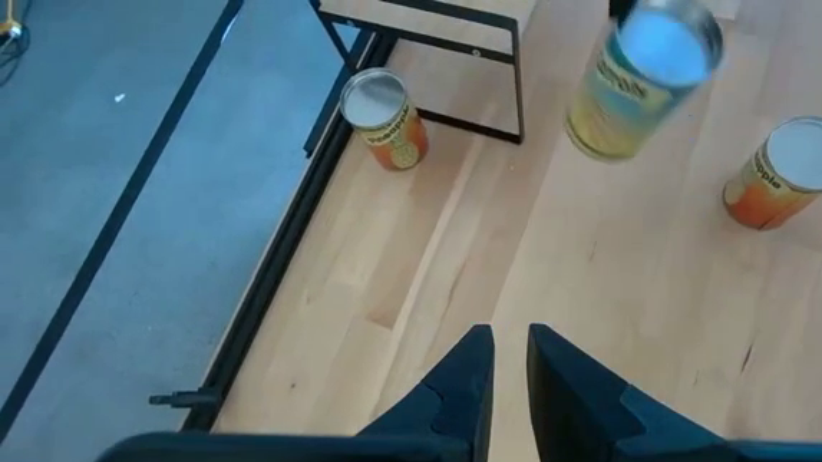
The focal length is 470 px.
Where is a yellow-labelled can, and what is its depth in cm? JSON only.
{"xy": [639, 78], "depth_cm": 27.2}
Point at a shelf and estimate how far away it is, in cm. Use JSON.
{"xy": [432, 30], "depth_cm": 40.9}
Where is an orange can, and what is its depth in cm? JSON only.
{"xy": [789, 172], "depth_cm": 37.6}
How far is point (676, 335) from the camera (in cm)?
44.7
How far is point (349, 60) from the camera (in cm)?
51.0
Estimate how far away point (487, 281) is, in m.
0.49
